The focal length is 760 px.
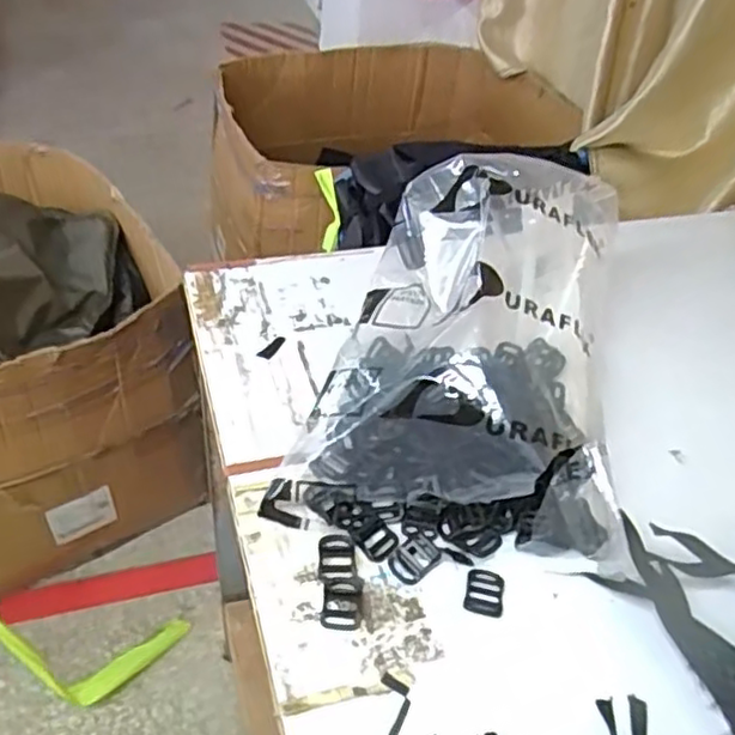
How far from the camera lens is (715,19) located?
1027 mm

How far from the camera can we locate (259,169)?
4.051ft

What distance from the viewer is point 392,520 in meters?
0.56

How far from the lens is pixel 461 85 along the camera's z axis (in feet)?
5.44

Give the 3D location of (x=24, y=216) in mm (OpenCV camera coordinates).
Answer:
(-581, -257, 1282)

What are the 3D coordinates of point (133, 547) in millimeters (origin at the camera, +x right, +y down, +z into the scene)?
(-418, 321, 1351)

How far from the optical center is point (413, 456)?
586 millimetres

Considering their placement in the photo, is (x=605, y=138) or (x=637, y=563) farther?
(x=605, y=138)

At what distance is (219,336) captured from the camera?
0.69 m

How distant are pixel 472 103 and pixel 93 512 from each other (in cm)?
113.4

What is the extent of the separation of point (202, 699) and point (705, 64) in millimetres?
1208

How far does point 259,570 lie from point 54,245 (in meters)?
0.96

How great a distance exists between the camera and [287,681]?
0.47 m

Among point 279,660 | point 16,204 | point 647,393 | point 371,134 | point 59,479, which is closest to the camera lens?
point 279,660

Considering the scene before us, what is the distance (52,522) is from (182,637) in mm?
281

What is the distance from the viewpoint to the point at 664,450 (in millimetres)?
638

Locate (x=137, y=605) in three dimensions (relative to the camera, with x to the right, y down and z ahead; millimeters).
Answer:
(-388, 400, 1275)

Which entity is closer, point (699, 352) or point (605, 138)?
point (699, 352)

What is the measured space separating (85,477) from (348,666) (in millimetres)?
793

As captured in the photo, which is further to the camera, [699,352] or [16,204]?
[16,204]

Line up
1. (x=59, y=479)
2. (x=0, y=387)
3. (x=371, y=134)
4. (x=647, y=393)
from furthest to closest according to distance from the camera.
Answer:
(x=371, y=134)
(x=59, y=479)
(x=0, y=387)
(x=647, y=393)

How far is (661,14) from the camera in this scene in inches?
51.06

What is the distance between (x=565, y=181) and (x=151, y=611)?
1000 millimetres
